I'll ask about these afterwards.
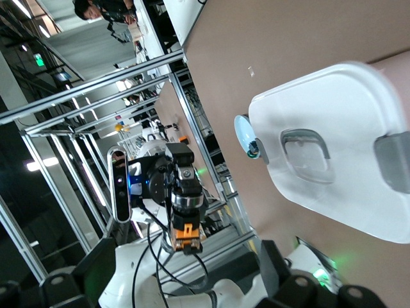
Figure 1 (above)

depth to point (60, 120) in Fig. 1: 192 centimetres
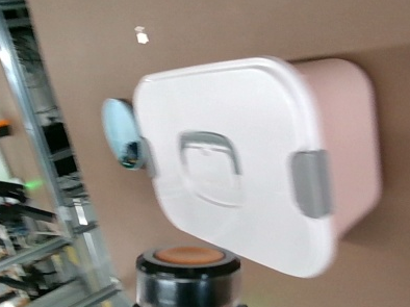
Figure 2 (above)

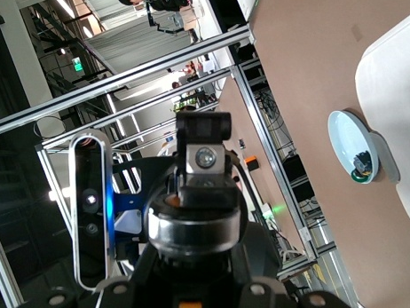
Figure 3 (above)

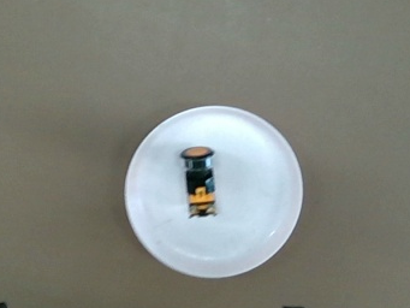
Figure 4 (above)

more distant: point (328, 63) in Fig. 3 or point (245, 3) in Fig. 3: Point (245, 3) in Fig. 3
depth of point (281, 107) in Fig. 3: 129 centimetres
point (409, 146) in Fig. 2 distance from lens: 44 centimetres
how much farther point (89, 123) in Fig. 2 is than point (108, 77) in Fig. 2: 21 centimetres
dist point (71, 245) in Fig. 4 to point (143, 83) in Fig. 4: 20 centimetres
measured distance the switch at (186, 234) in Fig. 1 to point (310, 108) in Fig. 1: 24 centimetres
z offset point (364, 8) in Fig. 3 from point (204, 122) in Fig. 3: 40 centimetres
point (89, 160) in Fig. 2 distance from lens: 135 centimetres
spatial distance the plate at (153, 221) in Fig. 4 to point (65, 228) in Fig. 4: 10 centimetres
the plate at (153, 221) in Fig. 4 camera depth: 50 centimetres
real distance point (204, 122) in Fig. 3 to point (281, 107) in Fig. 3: 117 centimetres
